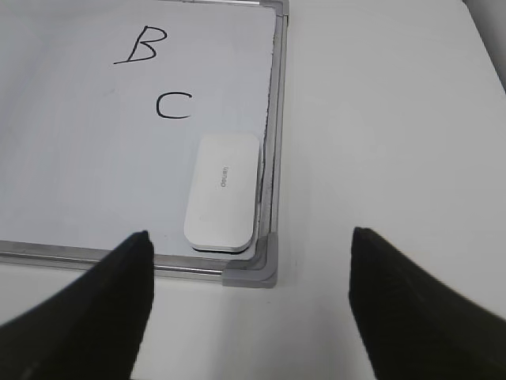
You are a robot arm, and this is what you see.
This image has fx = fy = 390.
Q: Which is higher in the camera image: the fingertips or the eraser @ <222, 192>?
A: the eraser @ <222, 192>
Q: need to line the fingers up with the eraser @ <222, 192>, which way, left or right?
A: left
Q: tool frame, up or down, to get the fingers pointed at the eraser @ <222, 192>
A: down
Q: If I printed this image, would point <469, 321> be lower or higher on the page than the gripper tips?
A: lower
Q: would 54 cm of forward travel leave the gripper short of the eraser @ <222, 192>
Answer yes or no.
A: no
